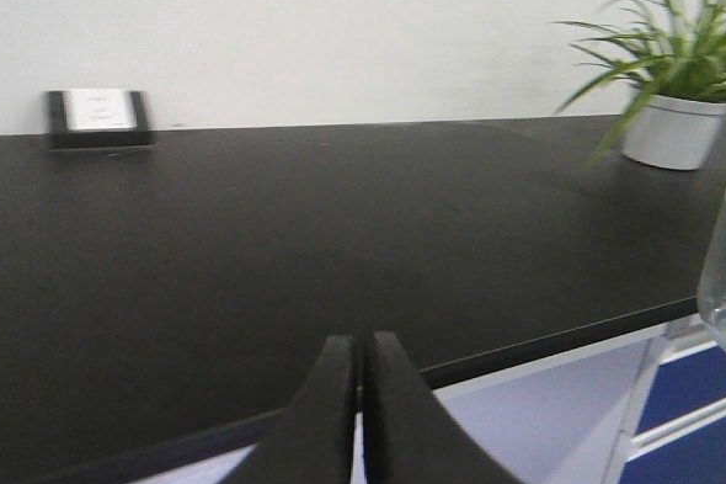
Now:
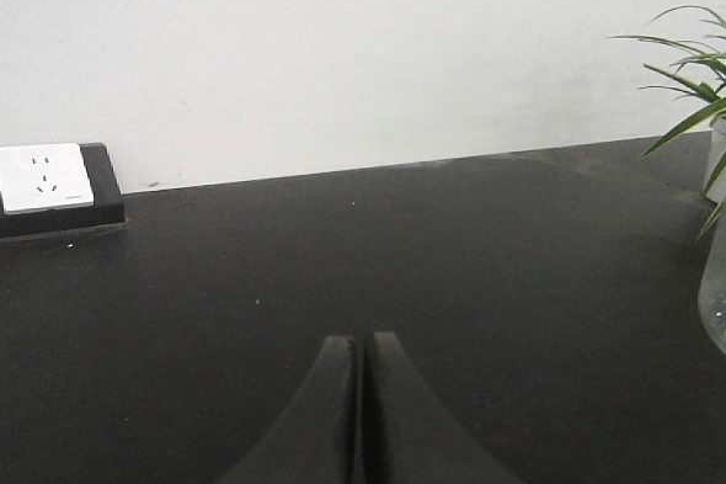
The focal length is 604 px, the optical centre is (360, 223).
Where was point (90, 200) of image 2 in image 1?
[130, 126]
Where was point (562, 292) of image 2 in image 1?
[462, 199]
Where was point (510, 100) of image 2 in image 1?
[473, 76]
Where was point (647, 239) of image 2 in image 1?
[553, 176]
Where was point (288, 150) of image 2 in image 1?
[282, 106]
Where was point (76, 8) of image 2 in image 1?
out of view
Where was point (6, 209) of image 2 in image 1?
[70, 129]
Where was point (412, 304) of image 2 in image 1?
[346, 198]
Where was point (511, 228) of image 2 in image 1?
[445, 164]
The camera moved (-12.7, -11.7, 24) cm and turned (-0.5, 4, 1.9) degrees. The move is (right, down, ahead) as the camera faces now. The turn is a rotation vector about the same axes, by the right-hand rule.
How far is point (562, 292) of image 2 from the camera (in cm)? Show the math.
In image 1: (462, 199)
Lens distortion: small
Corrected for the turn = (462, 199) rotated by (0.5, -4, -1.9) degrees = (418, 191)
Shift in x = 418 - 562 = -144 px
Pixels from centre = 418 - 360 = 58 px
Depth = (focal length × move right - pixels from centre × move ahead) / shift = (604 × (-12.7) - 58 × 24) / (-144) = (-7670.8 - 1392) / (-144) = -9062.8 / (-144) = 62.9 cm
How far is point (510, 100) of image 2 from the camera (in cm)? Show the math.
In image 1: (473, 76)
Lens distortion: small
Corrected for the turn = (473, 76) rotated by (0.5, -4, -1.9) degrees = (425, 69)
Shift in x = 425 - 510 = -85 px
Pixels from centre = 425 - 360 = 65 px
Depth = (focal length × move right - pixels from centre × move ahead) / shift = (604 × (-12.7) - 65 × 24) / (-85) = (-7670.8 - 1560) / (-85) = -9230.8 / (-85) = 108.6 cm
